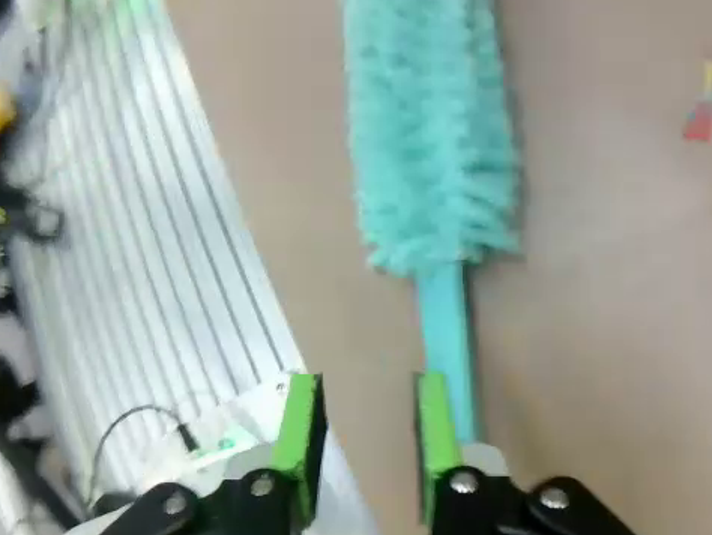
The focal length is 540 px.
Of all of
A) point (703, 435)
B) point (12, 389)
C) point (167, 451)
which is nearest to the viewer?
point (703, 435)

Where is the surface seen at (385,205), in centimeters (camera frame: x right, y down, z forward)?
(1.4, -3.0, 26.3)

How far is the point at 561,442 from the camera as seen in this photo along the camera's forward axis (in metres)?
0.268

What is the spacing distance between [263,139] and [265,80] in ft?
0.144

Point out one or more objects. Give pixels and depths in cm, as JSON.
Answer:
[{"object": "duster", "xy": [425, 87], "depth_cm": 25.9}]

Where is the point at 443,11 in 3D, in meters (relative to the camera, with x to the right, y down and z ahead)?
(0.045, -0.130, 0.255)

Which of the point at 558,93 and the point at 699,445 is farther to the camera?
the point at 558,93

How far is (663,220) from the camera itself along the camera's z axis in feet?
0.829

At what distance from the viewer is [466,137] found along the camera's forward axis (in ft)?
0.824

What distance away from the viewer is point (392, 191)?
26.0cm

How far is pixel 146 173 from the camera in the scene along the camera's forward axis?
0.605 metres

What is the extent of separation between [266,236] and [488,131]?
0.164 m

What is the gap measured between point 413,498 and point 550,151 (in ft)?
0.699

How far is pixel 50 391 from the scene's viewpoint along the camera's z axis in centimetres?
66.7

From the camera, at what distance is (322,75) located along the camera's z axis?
34.5 cm

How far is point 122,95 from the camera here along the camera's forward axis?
2.091 ft

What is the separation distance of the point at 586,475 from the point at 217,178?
1.480ft

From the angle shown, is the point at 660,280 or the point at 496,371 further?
the point at 496,371
